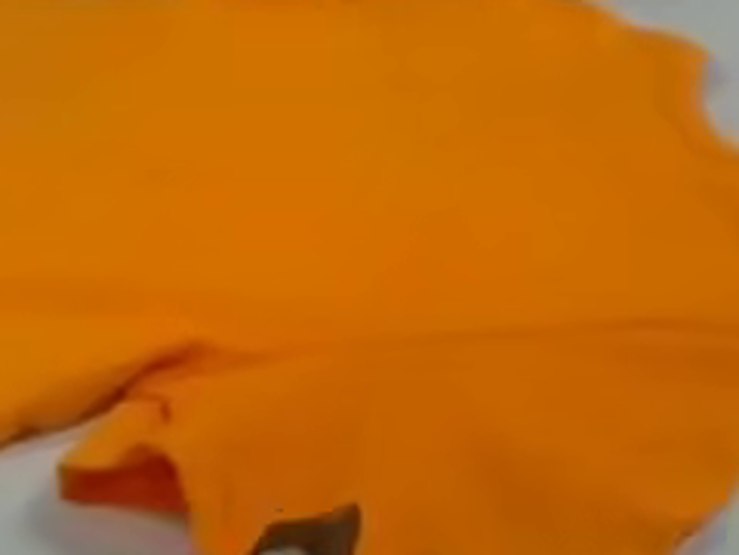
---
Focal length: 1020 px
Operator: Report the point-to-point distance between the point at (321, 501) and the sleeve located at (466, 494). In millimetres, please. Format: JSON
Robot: {"value_mm": 36}
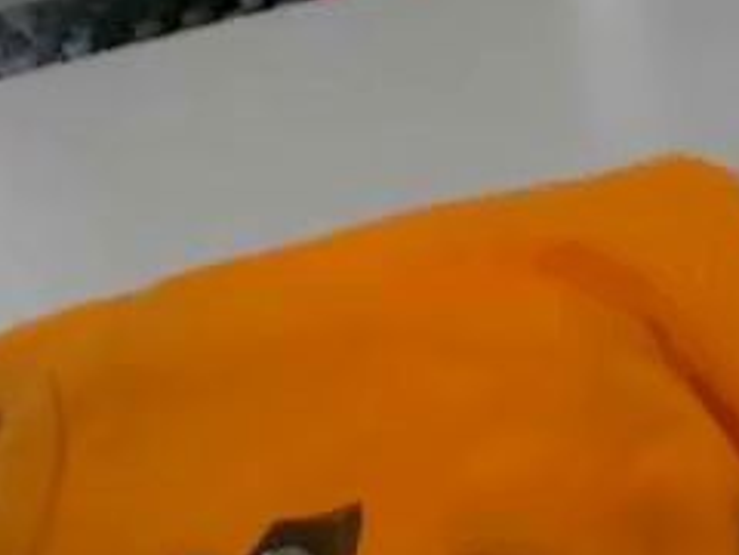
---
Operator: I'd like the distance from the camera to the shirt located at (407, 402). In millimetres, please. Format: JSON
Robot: {"value_mm": 301}
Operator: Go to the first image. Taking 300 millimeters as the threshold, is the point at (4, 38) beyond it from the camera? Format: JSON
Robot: {"value": true}
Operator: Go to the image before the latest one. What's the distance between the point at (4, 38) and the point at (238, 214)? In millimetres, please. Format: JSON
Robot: {"value_mm": 240}
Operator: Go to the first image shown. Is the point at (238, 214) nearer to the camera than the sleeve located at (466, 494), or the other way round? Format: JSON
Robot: {"value": "sleeve located at (466, 494)"}
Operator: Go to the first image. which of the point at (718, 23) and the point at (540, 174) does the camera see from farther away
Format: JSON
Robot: {"value": "point at (718, 23)"}
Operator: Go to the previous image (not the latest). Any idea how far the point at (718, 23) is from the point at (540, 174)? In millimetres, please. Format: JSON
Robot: {"value_mm": 236}
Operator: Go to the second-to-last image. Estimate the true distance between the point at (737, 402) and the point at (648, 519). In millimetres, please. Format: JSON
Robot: {"value_mm": 60}
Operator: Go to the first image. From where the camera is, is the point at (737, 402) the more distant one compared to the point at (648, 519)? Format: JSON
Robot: {"value": true}
